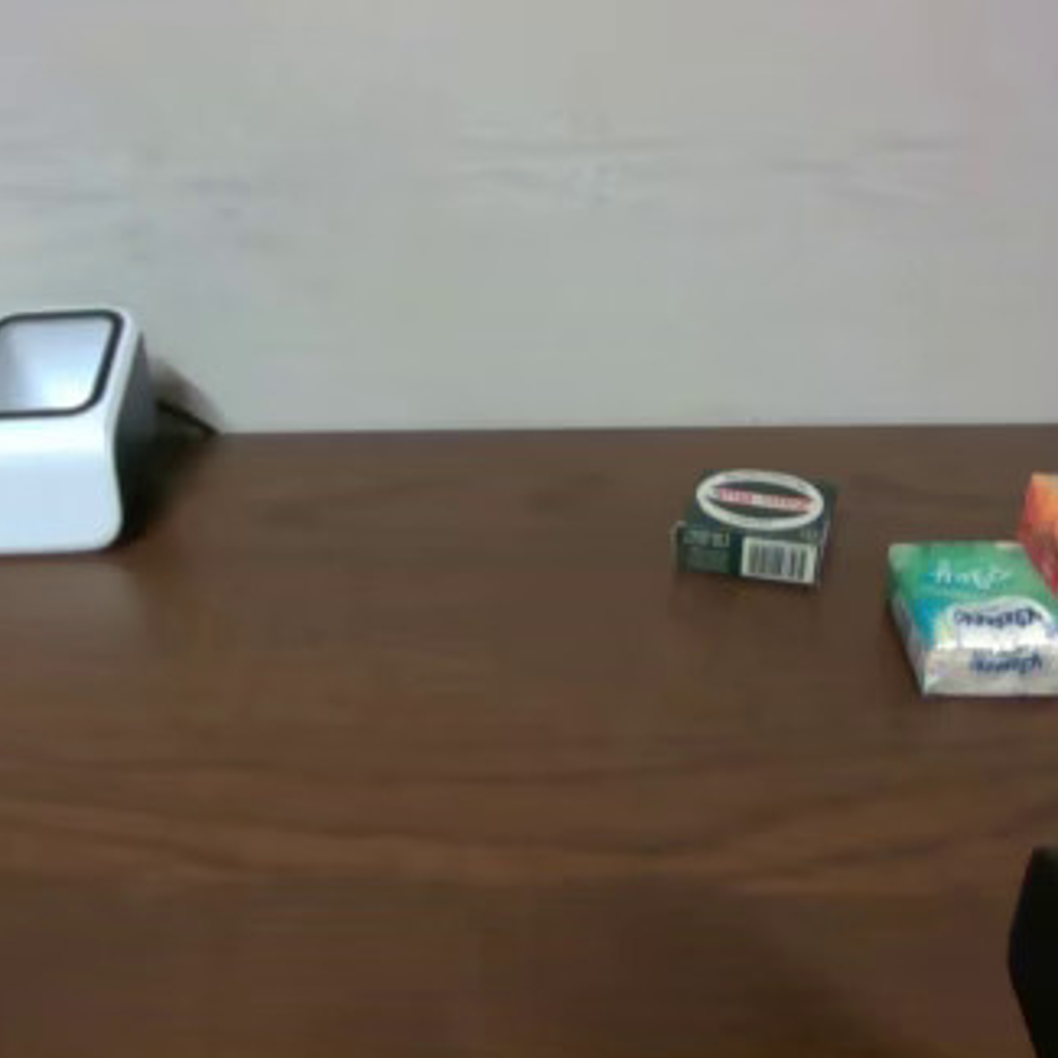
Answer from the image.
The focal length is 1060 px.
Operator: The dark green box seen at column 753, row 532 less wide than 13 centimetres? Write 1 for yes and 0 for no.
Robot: 1
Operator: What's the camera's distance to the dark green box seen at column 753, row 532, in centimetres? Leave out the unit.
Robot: 45.2
